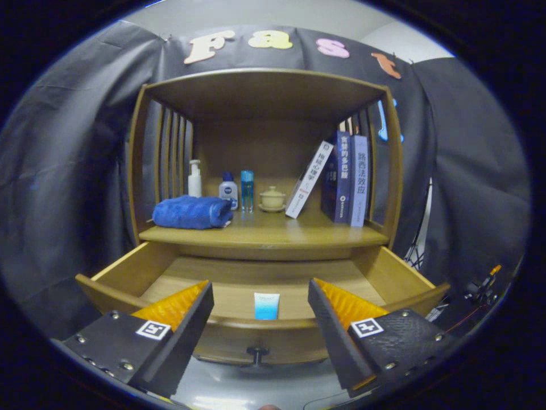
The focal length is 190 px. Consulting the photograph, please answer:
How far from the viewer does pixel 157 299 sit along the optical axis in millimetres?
258

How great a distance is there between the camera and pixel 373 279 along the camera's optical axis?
338mm

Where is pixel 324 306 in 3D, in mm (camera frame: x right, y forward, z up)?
(35, 101, -75)

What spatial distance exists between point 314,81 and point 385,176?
59.8 cm

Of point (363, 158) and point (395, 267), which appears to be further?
point (363, 158)

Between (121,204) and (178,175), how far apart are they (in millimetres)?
360

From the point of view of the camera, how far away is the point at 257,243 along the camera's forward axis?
1.058ft

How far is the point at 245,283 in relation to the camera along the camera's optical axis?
36.0cm

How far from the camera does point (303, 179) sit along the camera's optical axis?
0.488 metres

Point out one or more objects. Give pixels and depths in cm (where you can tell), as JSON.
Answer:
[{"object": "tube", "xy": [267, 306]}, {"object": "open drawer", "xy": [394, 278], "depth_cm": 27.1}, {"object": "pale purple book", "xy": [359, 179], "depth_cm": 40.9}, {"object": "leaning white book", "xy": [309, 179], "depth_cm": 48.6}]

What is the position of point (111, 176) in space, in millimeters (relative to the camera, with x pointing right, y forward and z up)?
(-667, 548, 149)

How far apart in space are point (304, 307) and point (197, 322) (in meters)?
0.257

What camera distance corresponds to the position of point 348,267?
16.62 inches

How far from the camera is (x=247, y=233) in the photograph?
375 mm

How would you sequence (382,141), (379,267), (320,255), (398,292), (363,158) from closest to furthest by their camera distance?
(398,292)
(379,267)
(363,158)
(320,255)
(382,141)

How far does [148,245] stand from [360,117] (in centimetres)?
64.8

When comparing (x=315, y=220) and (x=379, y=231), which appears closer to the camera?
(x=379, y=231)

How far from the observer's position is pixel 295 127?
62.6 centimetres
